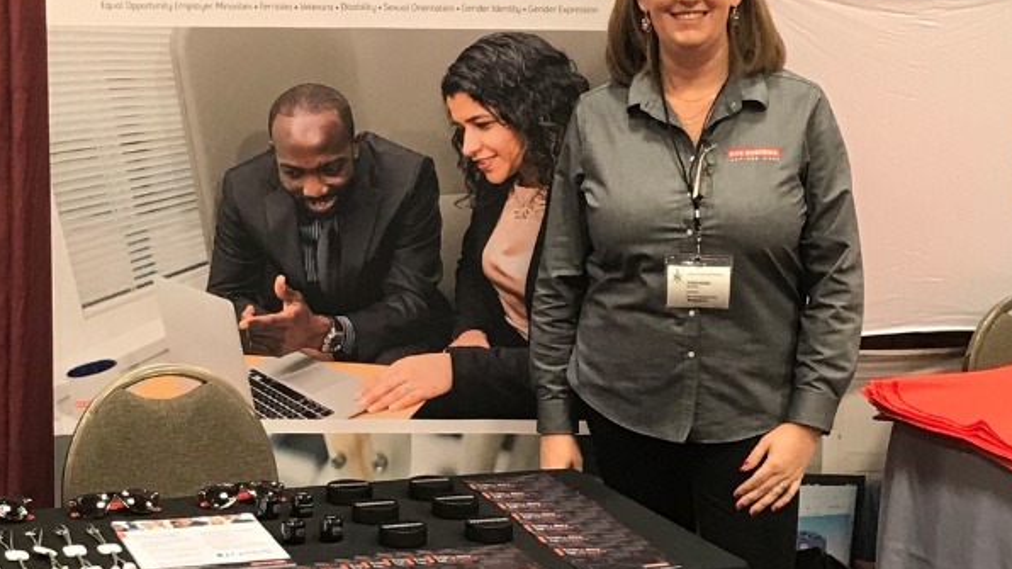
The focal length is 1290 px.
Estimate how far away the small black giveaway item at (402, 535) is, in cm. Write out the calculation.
Edge pixels: (377, 535), (428, 535)
Real size ≈ 6.6 cm
Size in the image = 428 - 377 = 51 px
Distance from the camera = focal length × real size / size in the image = 1290 × 6.6 / 51 = 166.9 cm
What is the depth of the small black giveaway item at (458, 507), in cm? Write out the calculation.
Edge pixels: (431, 507), (479, 507)
Real size ≈ 6.7 cm
Size in the image = 479 - 431 = 48 px
Distance from the camera = focal length × real size / size in the image = 1290 × 6.7 / 48 = 180.1 cm
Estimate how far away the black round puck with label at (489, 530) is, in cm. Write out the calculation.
Edge pixels: (464, 530), (513, 530)
Real size ≈ 6.6 cm
Size in the image = 513 - 464 = 49 px
Distance from the camera = focal length × real size / size in the image = 1290 × 6.6 / 49 = 173.8 cm
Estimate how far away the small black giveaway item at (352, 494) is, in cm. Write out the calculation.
Edge pixels: (324, 492), (373, 492)
Real size ≈ 7.0 cm
Size in the image = 373 - 324 = 49 px
Distance from the camera = focal length × real size / size in the image = 1290 × 7.0 / 49 = 184.3 cm
